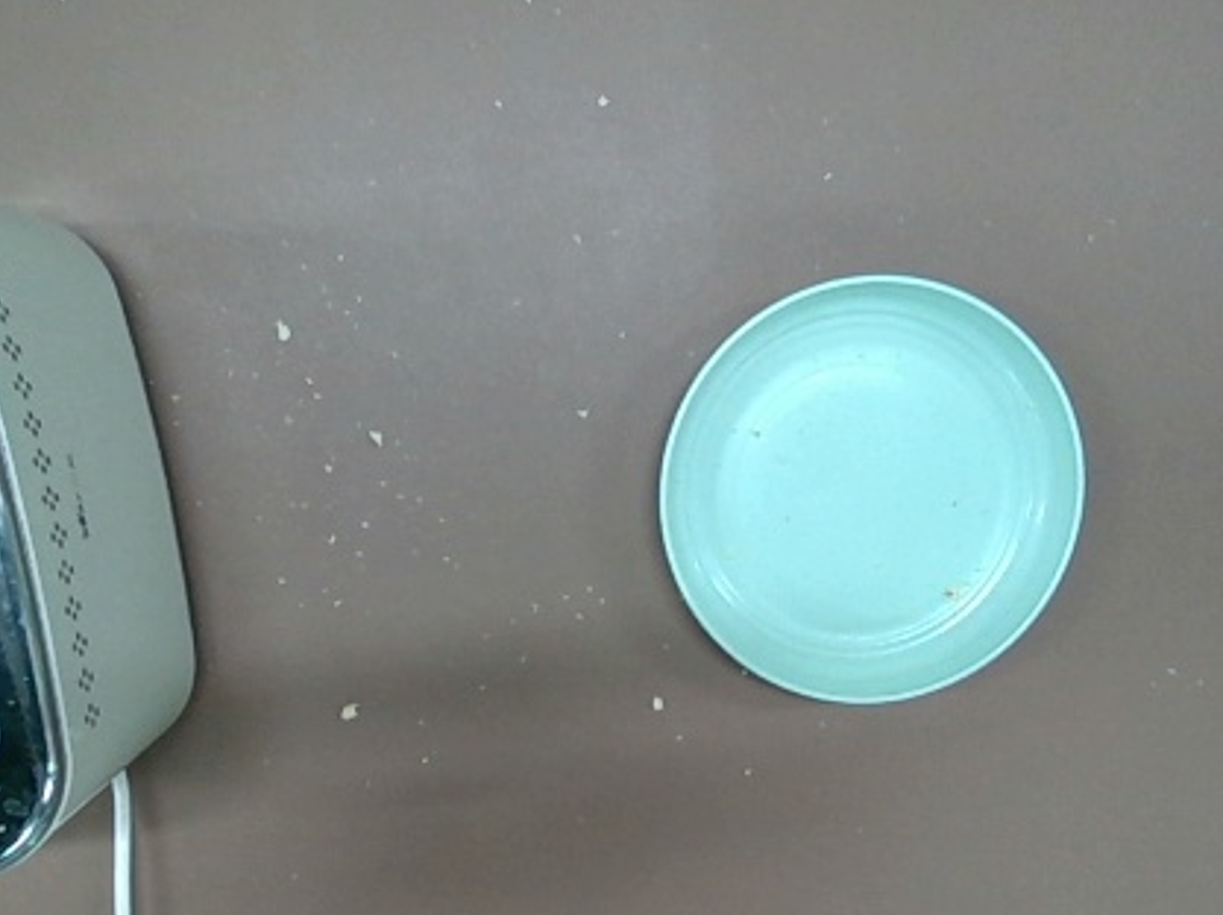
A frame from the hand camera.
<question>Could a parallel gripper set to 30 centimetres close around the blue plate at (869, 502)?</question>
<answer>Yes.</answer>
<question>I want to know how far the blue plate at (869, 502) is from the camera.</question>
<answer>54.5 centimetres from the camera.</answer>
